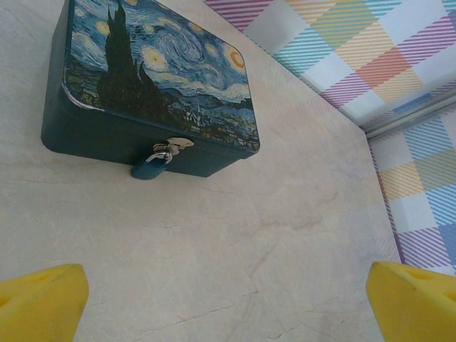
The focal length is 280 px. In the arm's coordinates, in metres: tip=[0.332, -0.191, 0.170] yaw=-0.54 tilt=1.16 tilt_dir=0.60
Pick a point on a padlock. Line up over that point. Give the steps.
Padlock: at (149, 165)
Spot straight below the gripper: (73, 307)
Offset right in the image ≈ 0.025 m
Offset up in the image ≈ 0.110 m
Image right, in the arm's axes = (cos(yaw), sin(yaw)) = (cos(-0.54), sin(-0.54)) = (0.858, -0.514)
Image up, in the arm's axes = (-sin(yaw), cos(yaw)) = (0.514, 0.858)
Move = offset right * image right + offset up * image up = 0.025 * (0.858, -0.514) + 0.110 * (0.514, 0.858) = (0.078, 0.082) m
Target = tip + move = (0.332, -0.191) + (0.078, 0.082) = (0.410, -0.109) m
Length of the move = sqrt(0.078^2 + 0.082^2) = 0.113 m
Lined up before the move (within 0.02 m)? 0.113 >= 0.02, so no
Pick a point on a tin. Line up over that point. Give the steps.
Tin: at (156, 78)
Spot straight below the gripper: (73, 307)
Offset right in the image ≈ -0.004 m
Offset up in the image ≈ 0.151 m
Image right, in the arm's axes = (cos(yaw), sin(yaw)) = (cos(-0.54), sin(-0.54)) = (0.858, -0.514)
Image up, in the arm's axes = (-sin(yaw), cos(yaw)) = (0.514, 0.858)
Move = offset right * image right + offset up * image up = -0.004 * (0.858, -0.514) + 0.151 * (0.514, 0.858) = (0.074, 0.132) m
Target = tip + move = (0.332, -0.191) + (0.074, 0.132) = (0.406, -0.059) m
Length of the move = sqrt(0.074^2 + 0.132^2) = 0.151 m
Lined up before the move (within 0.02 m)? 0.151 >= 0.02, so no
